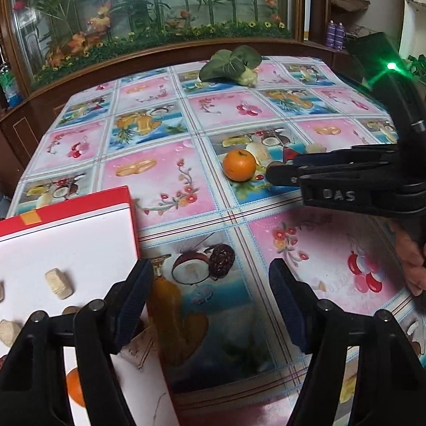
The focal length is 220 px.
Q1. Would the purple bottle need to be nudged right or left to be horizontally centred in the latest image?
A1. left

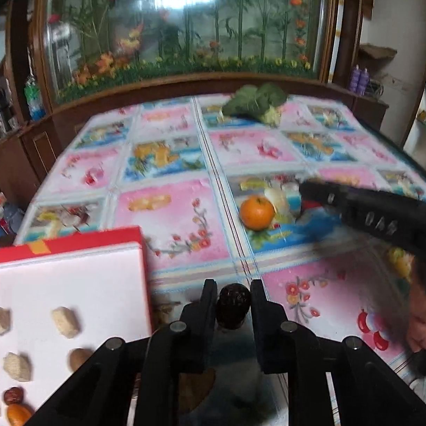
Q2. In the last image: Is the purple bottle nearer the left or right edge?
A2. right

